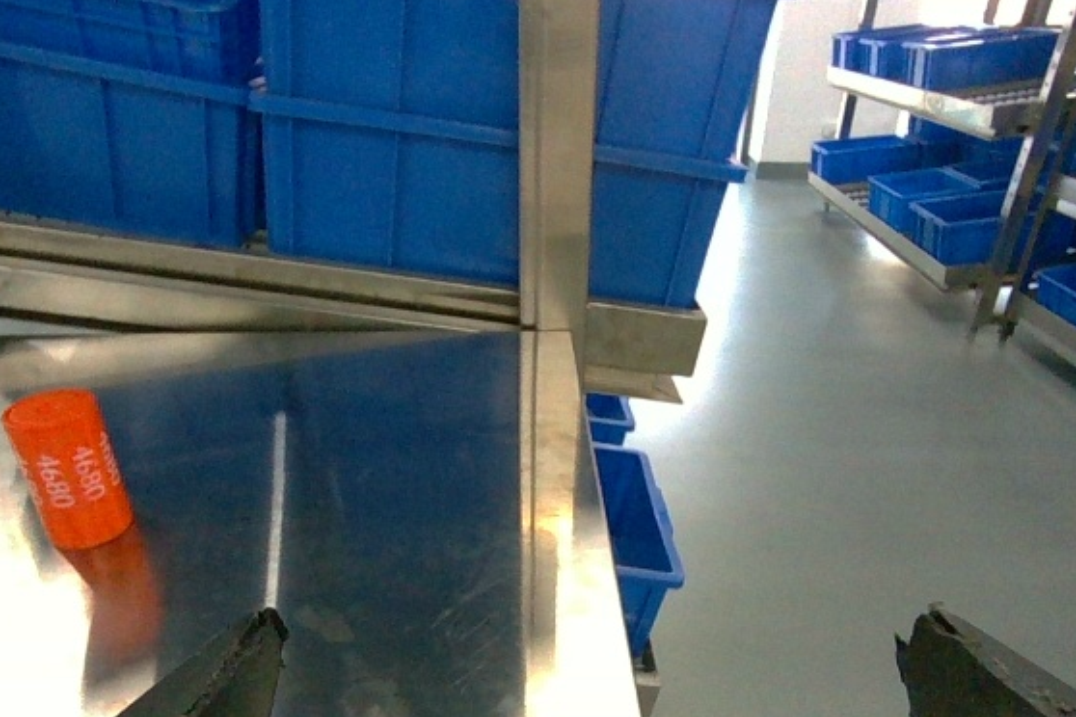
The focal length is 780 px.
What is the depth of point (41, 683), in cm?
36.5
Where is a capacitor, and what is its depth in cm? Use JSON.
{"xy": [66, 471], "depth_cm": 42.9}
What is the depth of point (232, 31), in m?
0.75
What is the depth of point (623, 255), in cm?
80.2
